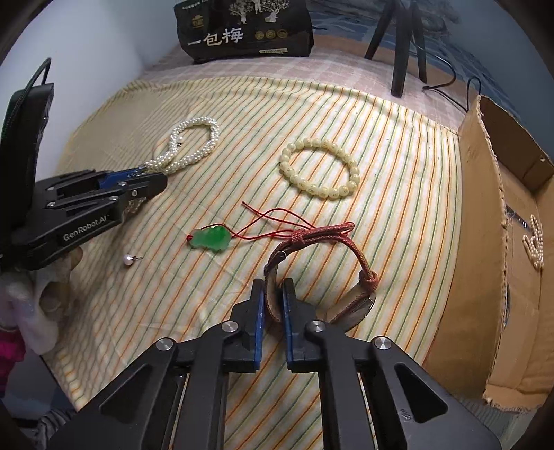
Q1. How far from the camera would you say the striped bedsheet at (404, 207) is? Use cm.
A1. 13.5

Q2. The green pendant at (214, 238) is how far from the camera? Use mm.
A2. 142

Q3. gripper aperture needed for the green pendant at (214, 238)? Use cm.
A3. 1.5

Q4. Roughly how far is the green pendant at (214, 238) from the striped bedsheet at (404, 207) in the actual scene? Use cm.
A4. 13.9

